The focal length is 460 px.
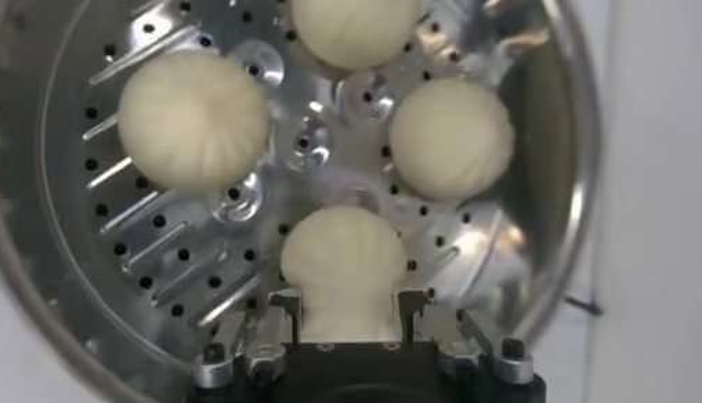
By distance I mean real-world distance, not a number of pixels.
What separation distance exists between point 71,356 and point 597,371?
19.45 inches

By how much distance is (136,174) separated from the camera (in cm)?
24.4

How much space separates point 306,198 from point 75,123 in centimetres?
13.1

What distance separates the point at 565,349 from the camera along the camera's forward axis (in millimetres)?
478

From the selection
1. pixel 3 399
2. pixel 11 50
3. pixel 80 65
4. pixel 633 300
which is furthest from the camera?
pixel 633 300

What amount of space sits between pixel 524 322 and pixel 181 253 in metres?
0.187

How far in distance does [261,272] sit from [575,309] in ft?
1.195

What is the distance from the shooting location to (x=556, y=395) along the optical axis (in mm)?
473

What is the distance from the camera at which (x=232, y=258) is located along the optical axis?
0.847 feet

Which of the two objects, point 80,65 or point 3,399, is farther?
point 3,399

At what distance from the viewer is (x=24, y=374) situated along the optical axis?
0.350 m

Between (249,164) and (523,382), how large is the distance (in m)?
0.157

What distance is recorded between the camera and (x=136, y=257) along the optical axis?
0.242 metres

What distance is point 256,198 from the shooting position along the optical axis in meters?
0.263

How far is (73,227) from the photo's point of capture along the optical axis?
0.759 ft

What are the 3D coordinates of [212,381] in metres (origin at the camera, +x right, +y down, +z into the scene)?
(-0.043, 0.056, 0.140)

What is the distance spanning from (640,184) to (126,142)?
19.81 inches

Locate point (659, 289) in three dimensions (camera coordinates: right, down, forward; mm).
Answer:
(294, 84, 451)

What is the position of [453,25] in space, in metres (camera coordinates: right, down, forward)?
(0.064, -0.111, 0.289)

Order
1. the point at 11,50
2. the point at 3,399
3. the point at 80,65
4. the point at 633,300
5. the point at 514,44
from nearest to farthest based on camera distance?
the point at 11,50 < the point at 80,65 < the point at 514,44 < the point at 3,399 < the point at 633,300

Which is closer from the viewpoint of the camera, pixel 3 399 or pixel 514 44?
pixel 514 44

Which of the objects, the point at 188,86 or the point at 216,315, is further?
the point at 216,315

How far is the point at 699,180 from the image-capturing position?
17.32 inches
